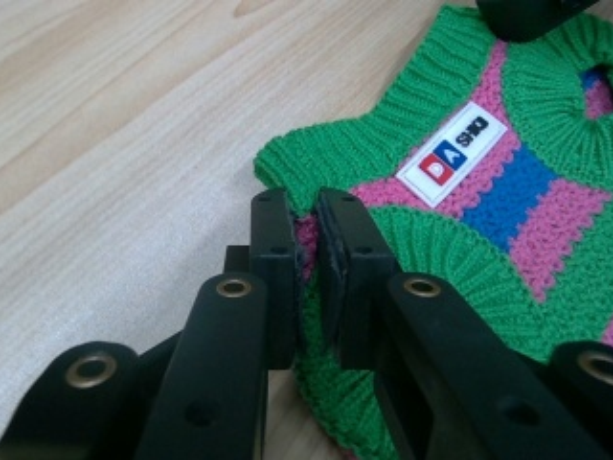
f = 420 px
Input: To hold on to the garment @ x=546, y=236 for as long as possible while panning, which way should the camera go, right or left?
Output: right
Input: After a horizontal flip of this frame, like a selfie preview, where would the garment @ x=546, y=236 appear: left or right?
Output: left
